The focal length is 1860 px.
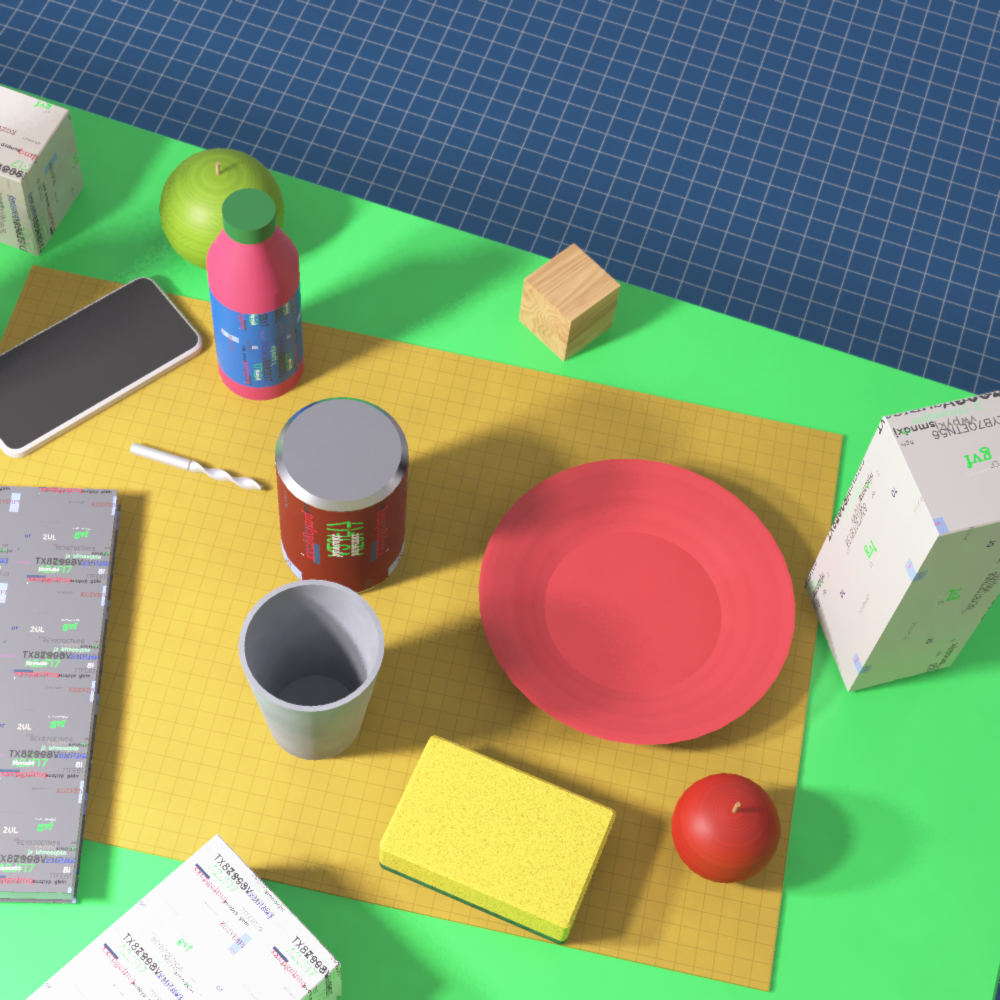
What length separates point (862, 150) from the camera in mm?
2118

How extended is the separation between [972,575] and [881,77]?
1316mm

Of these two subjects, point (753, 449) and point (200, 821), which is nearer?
point (200, 821)

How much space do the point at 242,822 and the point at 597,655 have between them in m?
0.227

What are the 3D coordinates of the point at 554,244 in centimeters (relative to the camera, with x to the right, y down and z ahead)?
(5.9, -27.8, 202.3)

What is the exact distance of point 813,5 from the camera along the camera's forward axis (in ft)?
7.298

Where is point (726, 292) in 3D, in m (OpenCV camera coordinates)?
(0.245, -0.224, 2.007)

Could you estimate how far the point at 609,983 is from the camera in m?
1.005

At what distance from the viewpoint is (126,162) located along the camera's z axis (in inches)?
49.48

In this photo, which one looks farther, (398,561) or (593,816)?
(398,561)

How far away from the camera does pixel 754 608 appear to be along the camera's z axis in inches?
43.54

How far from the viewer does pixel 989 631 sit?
1126 mm

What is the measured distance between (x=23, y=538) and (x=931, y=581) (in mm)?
519

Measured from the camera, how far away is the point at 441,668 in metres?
1.087

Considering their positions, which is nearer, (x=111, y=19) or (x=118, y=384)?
(x=118, y=384)

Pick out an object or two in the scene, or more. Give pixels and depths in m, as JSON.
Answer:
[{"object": "phone", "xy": [90, 363], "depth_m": 1.164}, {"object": "cup", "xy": [312, 664], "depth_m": 1.065}]

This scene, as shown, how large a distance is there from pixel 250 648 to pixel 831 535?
1.107 feet

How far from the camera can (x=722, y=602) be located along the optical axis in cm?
111.5
